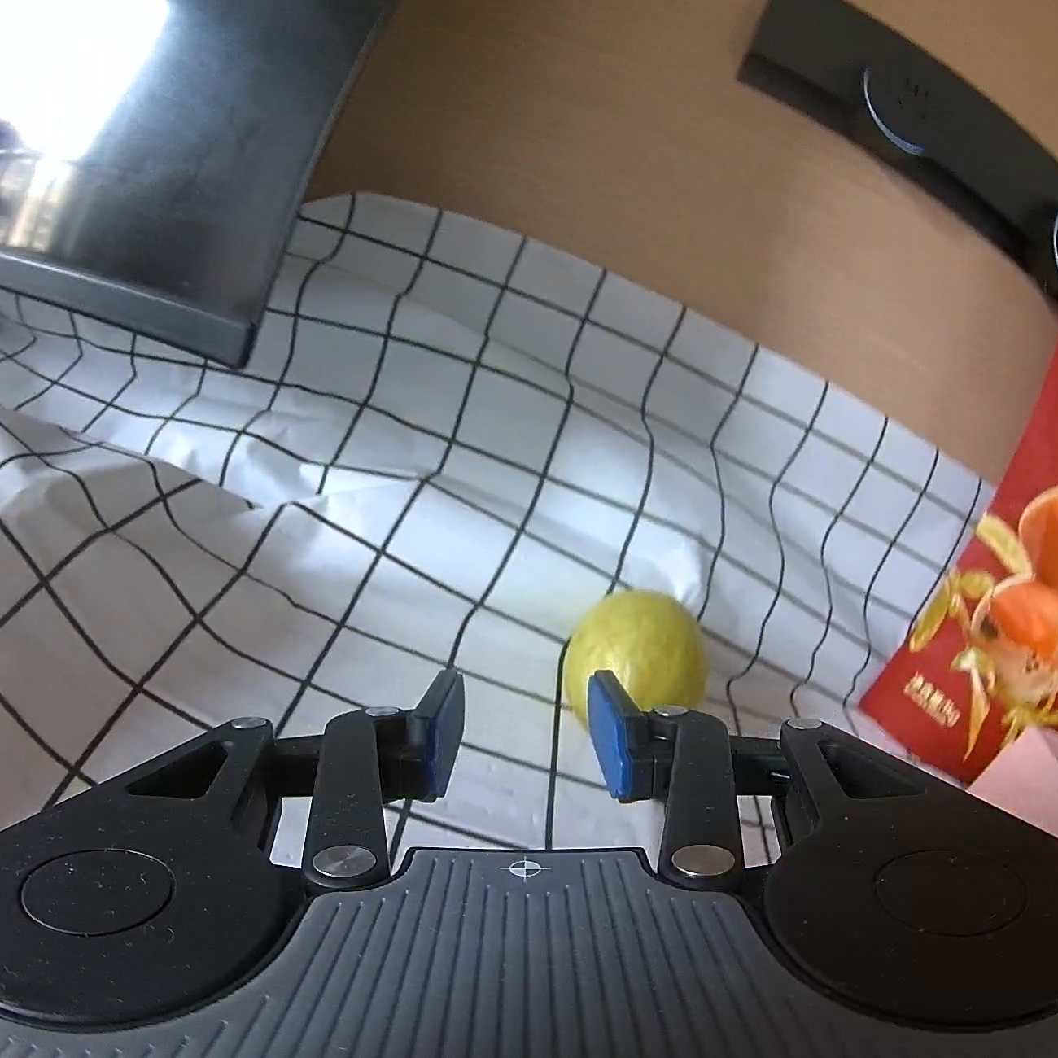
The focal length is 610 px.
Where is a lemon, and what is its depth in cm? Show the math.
Position in the image: (644, 637)
Endpoints: (564, 664), (703, 642)
Size in pixels = √((703 − 564)² + (664 − 642)²) = 141 px
Actual size ≈ 5.4 cm
Distance = focal length × actual size ÷ size in pixels = 610 × 5.4 ÷ 141 = 23.4 cm
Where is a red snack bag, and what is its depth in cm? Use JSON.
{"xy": [1042, 556], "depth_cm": 25.0}
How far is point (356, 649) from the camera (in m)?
0.23
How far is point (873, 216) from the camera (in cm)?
27.0
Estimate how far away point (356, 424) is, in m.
0.28
